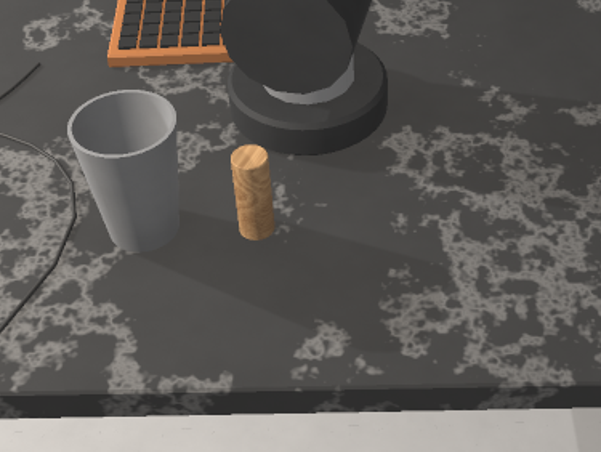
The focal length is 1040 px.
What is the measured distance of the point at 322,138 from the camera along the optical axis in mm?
853

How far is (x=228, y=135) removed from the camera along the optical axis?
0.893 m

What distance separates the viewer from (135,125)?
2.585 ft

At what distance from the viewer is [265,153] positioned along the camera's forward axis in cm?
76.1

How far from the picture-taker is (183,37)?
3.181ft

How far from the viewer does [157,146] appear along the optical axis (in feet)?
2.384

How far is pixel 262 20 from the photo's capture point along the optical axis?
2.595 ft

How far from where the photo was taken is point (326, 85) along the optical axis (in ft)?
2.692

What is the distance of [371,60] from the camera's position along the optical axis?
0.902 metres
